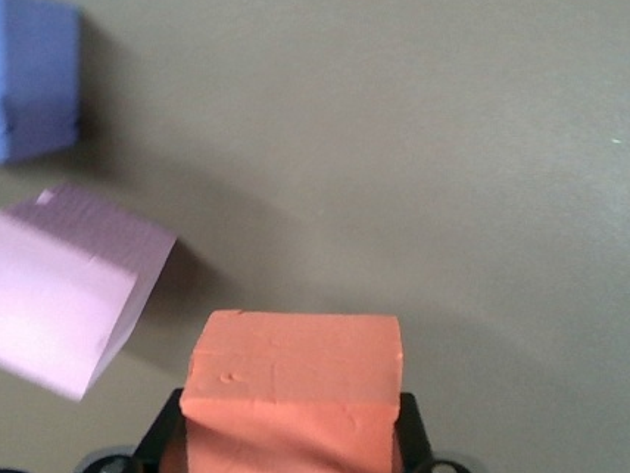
In the actual world, the spot at pixel (380,65) is how far from the spot at pixel (592,249)?
13.5 cm
The spot at pixel (143,373) and the spot at pixel (41,187): distance?
10.7 cm
I want to know how far the spot at pixel (380,65) is from the camera.
25.2 cm
distance from the spot at pixel (439,299) to the spot at pixel (542,379)?
7.1 cm
What's the camera depth reading for the spot at pixel (143,373)?
30.3 cm
What's the z-distance of the spot at pixel (542,379) from the camera?
29.4 cm
How far back from the lens is the spot at pixel (592,249)?
27.3 cm
